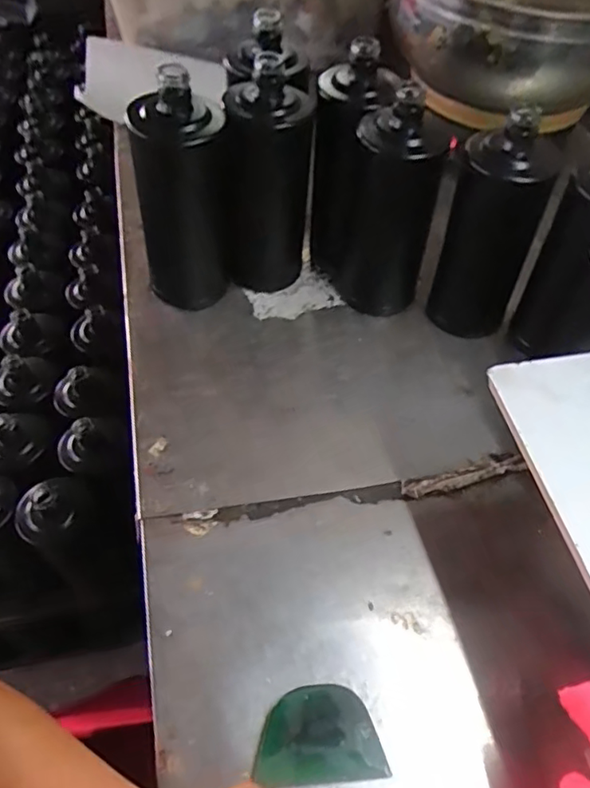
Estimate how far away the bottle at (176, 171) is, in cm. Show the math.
Opposite edges: (173, 61), (180, 309)
Actual size ≈ 22.2 cm
Size in the image = √((180 − 173)² + (309 − 61)²) = 248 px
Focal length ≈ 580 px
Distance = focal length × actual size / size in the image = 580 × 22.2 / 248 = 51.9 cm
